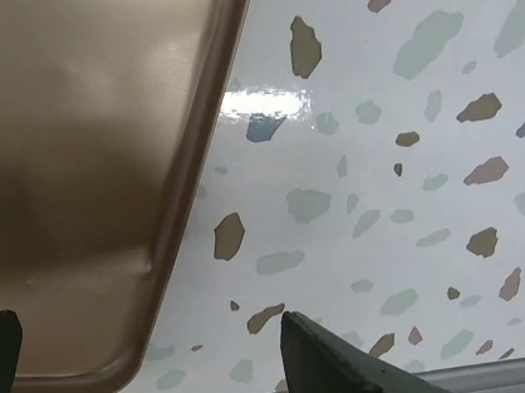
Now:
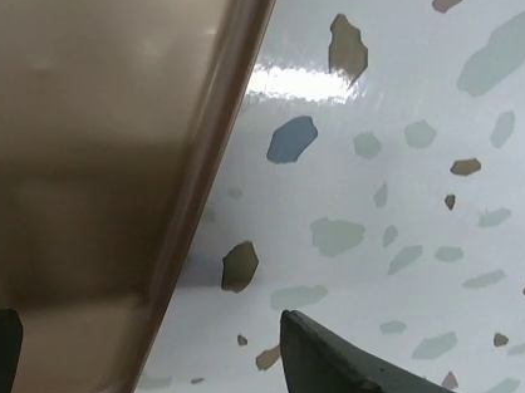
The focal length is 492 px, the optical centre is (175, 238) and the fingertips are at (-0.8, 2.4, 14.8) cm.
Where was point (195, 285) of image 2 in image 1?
[192, 256]
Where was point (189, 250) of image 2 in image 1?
[185, 227]
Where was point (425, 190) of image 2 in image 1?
[377, 160]
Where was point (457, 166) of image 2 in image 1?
[401, 138]
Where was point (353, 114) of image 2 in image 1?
[314, 98]
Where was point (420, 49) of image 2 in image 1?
[361, 42]
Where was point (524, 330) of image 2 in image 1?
[471, 283]
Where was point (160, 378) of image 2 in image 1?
[164, 348]
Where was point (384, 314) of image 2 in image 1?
[354, 274]
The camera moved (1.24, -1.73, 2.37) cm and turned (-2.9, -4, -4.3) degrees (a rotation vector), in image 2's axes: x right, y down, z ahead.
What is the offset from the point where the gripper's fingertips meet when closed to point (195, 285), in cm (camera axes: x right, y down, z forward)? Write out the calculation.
Match in image 1: (192, 256)
Lens distortion: small
With the camera's turn undone = (192, 256) rotated by (2.9, 4, 4.3) degrees = (226, 234)
Disparity in y = 234 − 285 = -51 px
Pixels from centre = 234 − 238 = -4 px
Depth = (focal length × move down − pixels from centre × move ahead) / disparity = (492 × (-1.73) − (-4) × 2.37) / (-51) = (-851.16 − (-9.48)) / (-51) = -841.68 / (-51) = 16.5 cm
Right of the camera = (x − centre x) × depth / focal length = (195 − 175) × 16.5 / 492 = 0.7 cm
Down from the camera = (y − centre y) × depth / focal length = (285 − 238) × 16.5 / 492 = 1.6 cm
Offset = (right, down, depth) − fingertips = (0.7, 1.6, 16.5) − (-0.8, 2.4, 14.8) = (1.5, -0.8, 1.7) cm
Between the fingers? no
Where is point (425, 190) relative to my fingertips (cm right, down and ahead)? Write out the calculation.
Match in image 1: (377, 160)
Lens distortion: small
With the camera's turn undone = (377, 160) rotated by (2.9, 4, 4.3) degrees = (427, 149)
Disparity in y = 149 − 190 = -41 px
Pixels from centre = 149 − 238 = -89 px
Depth = (focal length × move down − pixels from centre × move ahead) / disparity = (492 × (-1.73) − (-89) × 2.37) / (-41) = (-851.16 − (-210.93)) / (-41) = -640.23 / (-41) = 15.6 cm
Right of the camera = (x − centre x) × depth / focal length = (425 − 175) × 15.6 / 492 = 7.9 cm
Down from the camera = (y − centre y) × depth / focal length = (190 − 238) × 15.6 / 492 = -1.5 cm
Offset = (right, down, depth) − fingertips = (7.9, -1.5, 15.6) − (-0.8, 2.4, 14.8) = (8.7, -3.9, 0.8) cm
Between the fingers? no
